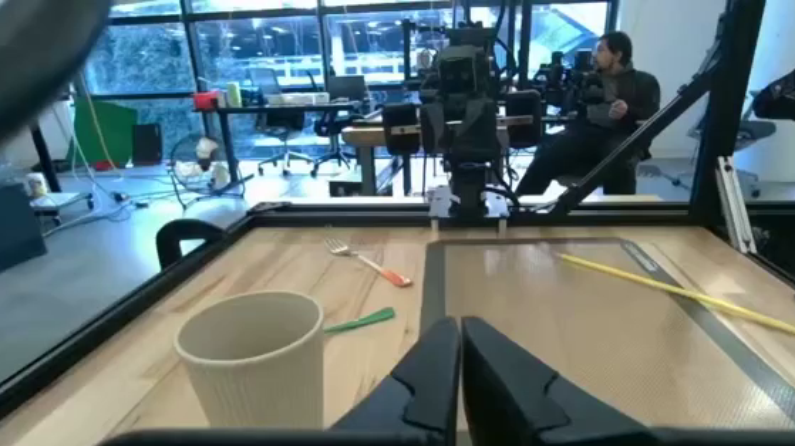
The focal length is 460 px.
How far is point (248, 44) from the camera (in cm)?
396.8
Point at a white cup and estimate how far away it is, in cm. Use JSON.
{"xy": [239, 388], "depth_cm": 24.2}
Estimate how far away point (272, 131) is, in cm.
431.1
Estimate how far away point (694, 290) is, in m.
0.511
